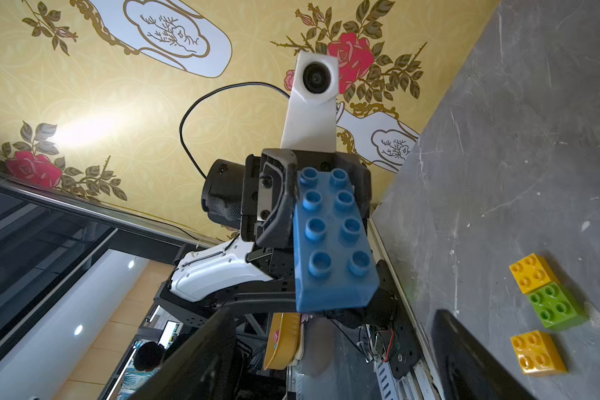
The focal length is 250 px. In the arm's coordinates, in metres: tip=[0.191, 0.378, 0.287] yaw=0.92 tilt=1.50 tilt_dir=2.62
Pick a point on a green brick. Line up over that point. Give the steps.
Green brick: pixel (558, 309)
Going straight down, the gripper lands: right of the picture
Error right in the picture ≈ -0.012 m
Error up in the picture ≈ 0.082 m
Picture right, in the arm's axes = (cos(yaw), sin(yaw)) = (cos(0.92), sin(0.92)) = (0.606, 0.796)
Picture up, in the arm's axes = (-sin(yaw), cos(yaw)) = (-0.796, 0.606)
Move = error right × picture right + error up × picture up = -0.012 × (0.606, 0.796) + 0.082 × (-0.796, 0.606) = (-0.073, 0.040) m
Goal = tip + move = (0.191, 0.378) + (-0.073, 0.040) = (0.118, 0.418) m
Length of the move = √((-0.073)² + 0.040²) = 0.083 m
Lined up already (within 0.02 m)? 0.083 ≥ 0.02, so no
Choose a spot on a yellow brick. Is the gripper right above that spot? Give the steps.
Yellow brick: pixel (541, 362)
Going straight down, the gripper lands: right of the picture
Error right in the picture ≈ -0.053 m
Error up in the picture ≈ 0.053 m
Picture right, in the arm's axes = (cos(yaw), sin(yaw)) = (cos(0.92), sin(0.92)) = (0.606, 0.796)
Picture up, in the arm's axes = (-sin(yaw), cos(yaw)) = (-0.796, 0.606)
Move = error right × picture right + error up × picture up = -0.053 × (0.606, 0.796) + 0.053 × (-0.796, 0.606) = (-0.074, -0.010) m
Goal = tip + move = (0.191, 0.378) + (-0.074, -0.010) = (0.117, 0.368) m
Length of the move = √((-0.074)² + (-0.010)²) = 0.075 m
Lined up (within 0.02 m)? 0.075 ≥ 0.02, so no
